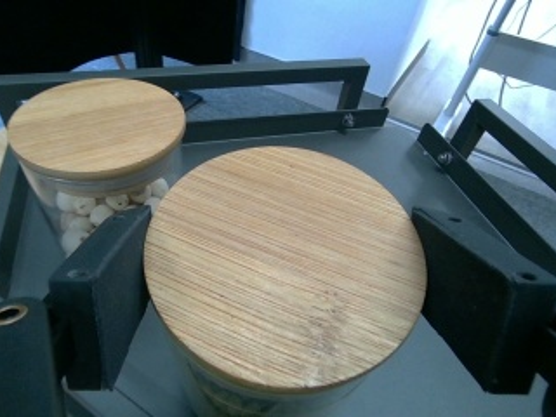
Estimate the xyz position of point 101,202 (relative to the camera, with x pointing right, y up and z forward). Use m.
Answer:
(-0.066, 0.002, 0.136)

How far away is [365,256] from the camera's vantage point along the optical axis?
0.09 meters

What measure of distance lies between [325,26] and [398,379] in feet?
5.38

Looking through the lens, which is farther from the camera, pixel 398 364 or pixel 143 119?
pixel 398 364

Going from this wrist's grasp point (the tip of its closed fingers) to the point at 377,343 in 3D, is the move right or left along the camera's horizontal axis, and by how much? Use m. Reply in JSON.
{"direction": "right", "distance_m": 0.021}

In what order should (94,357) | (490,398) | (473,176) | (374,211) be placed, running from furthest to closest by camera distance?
1. (473,176)
2. (490,398)
3. (374,211)
4. (94,357)

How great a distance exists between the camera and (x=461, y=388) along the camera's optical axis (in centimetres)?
17.9

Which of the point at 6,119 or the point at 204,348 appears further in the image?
the point at 6,119

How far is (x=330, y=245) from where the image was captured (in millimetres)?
92

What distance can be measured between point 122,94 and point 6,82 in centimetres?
11.1

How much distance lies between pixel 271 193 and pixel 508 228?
0.678 feet

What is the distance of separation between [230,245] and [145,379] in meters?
0.11

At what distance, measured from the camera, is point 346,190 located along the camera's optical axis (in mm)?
106

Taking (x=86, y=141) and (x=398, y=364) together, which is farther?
(x=398, y=364)

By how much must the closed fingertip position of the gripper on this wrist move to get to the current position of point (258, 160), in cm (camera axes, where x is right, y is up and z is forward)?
(-0.5, 2.1, 0.1)

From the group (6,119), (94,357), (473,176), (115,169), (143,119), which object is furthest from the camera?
(473,176)

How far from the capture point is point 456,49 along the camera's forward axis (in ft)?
7.32

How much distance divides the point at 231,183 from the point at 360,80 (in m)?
0.21

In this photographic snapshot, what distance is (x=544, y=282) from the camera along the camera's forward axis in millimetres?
68

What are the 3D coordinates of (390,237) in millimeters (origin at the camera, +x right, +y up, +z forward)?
(27, -7, 96)

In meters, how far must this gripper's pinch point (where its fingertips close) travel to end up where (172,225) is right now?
0.03

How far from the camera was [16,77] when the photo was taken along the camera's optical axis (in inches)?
8.42

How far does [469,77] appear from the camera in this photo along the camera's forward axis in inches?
61.52

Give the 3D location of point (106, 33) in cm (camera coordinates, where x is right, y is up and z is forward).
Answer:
(-62.5, 63.8, 132.1)

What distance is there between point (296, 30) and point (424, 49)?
0.87 metres

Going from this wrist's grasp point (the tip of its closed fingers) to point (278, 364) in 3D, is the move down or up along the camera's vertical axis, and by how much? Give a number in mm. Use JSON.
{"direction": "down", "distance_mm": 24}

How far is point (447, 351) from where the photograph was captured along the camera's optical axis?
7.51 inches
